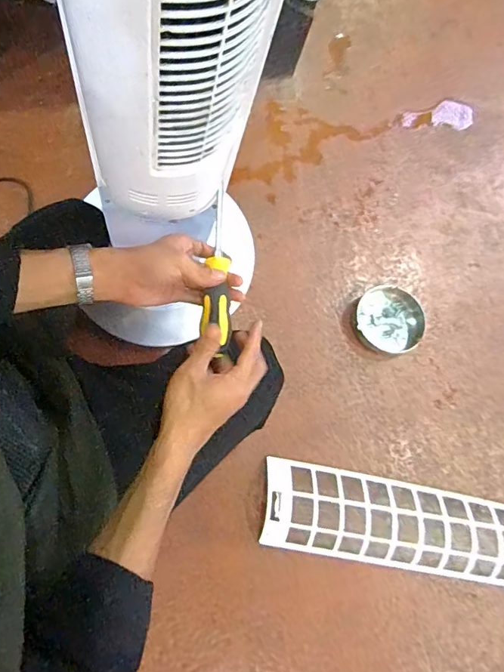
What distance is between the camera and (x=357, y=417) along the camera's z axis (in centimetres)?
83.8

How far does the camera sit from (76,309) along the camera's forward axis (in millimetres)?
730

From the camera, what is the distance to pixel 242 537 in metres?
0.759

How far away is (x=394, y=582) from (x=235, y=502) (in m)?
0.268

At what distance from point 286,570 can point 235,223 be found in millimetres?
570

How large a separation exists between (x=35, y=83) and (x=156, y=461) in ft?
2.750

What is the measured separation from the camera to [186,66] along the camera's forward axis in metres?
0.288

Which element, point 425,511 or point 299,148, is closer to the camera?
point 425,511

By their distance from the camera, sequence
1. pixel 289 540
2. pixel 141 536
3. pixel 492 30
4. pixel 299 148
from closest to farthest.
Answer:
pixel 141 536 → pixel 289 540 → pixel 299 148 → pixel 492 30

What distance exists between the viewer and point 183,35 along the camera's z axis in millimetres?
263

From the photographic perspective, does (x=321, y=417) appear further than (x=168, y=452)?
Yes

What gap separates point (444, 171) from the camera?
3.158 ft

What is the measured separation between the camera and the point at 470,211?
0.963m

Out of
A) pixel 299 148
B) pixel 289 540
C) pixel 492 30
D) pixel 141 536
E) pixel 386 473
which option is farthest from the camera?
pixel 492 30

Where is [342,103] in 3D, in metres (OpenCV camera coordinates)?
(0.166, -0.487, 0.952)

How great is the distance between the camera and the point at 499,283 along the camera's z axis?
94.7cm

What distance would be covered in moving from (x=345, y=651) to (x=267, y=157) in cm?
85.3

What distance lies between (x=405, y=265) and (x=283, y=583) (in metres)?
0.596

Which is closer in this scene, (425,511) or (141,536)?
(141,536)

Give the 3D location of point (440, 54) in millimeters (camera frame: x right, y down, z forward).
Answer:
(378, -610, 1021)

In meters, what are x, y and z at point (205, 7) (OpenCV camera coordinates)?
(-0.030, -0.194, 0.249)

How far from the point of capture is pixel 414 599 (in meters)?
0.803

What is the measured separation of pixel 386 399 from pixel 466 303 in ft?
0.809
